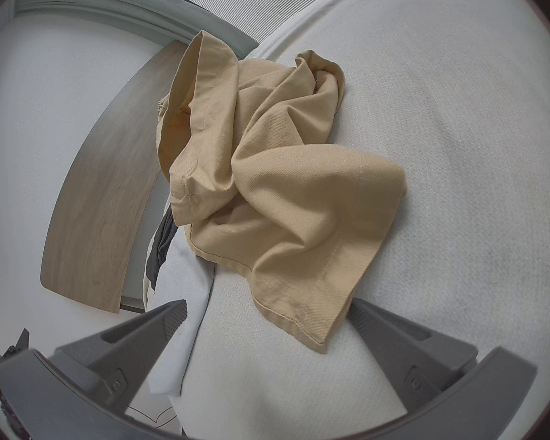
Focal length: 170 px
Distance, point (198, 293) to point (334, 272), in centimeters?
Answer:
16.9
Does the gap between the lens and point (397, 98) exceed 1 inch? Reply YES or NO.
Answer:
YES.
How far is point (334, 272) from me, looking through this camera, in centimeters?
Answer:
8.3
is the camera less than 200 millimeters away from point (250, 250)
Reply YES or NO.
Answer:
YES.
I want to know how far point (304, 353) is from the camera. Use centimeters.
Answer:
8.4
